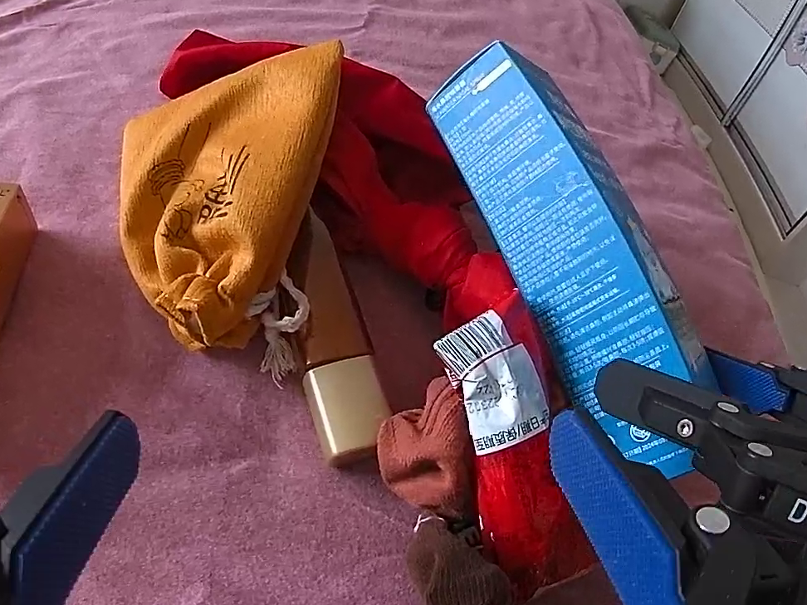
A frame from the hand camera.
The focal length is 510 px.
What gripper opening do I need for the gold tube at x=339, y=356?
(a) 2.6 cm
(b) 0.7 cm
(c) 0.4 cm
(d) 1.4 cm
(a) 2.6 cm
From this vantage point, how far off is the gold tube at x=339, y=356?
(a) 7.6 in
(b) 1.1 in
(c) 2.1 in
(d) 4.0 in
(a) 7.6 in
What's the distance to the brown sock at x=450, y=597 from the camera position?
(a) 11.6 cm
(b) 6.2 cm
(a) 11.6 cm
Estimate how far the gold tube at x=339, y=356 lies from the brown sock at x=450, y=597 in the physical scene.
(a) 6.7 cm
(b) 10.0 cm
(b) 10.0 cm
